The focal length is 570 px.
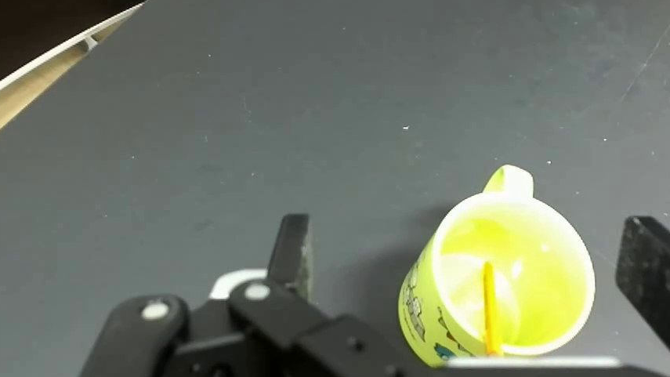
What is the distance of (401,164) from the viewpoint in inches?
16.78

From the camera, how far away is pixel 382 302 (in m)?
0.380

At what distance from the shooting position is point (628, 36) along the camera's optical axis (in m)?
0.500

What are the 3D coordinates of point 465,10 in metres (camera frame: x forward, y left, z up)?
(0.498, -0.116, 0.157)

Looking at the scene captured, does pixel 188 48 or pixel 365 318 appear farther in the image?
pixel 188 48

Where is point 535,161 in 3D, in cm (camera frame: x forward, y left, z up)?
(43.8, -15.6, 2.1)

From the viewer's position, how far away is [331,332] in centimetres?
9.5

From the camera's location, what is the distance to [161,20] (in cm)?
46.4

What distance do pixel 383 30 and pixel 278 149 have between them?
5.72 inches

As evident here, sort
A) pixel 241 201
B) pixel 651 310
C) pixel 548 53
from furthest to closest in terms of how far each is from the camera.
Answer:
1. pixel 548 53
2. pixel 241 201
3. pixel 651 310

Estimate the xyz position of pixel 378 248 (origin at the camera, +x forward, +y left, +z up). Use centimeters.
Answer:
(39.7, -3.0, -4.1)

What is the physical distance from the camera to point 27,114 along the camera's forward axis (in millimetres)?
419

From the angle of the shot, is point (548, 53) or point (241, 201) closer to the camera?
point (241, 201)

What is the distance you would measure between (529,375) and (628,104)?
0.443m

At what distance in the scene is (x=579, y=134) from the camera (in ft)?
1.485

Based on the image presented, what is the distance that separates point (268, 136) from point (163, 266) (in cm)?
11.7

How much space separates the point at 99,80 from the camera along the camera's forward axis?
1.429 feet

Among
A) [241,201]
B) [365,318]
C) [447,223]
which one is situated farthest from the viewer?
[241,201]

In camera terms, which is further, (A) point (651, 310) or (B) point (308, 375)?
(A) point (651, 310)

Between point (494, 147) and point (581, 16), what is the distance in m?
0.172

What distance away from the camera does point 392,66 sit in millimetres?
465

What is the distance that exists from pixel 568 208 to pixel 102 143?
0.342m

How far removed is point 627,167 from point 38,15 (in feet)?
3.861
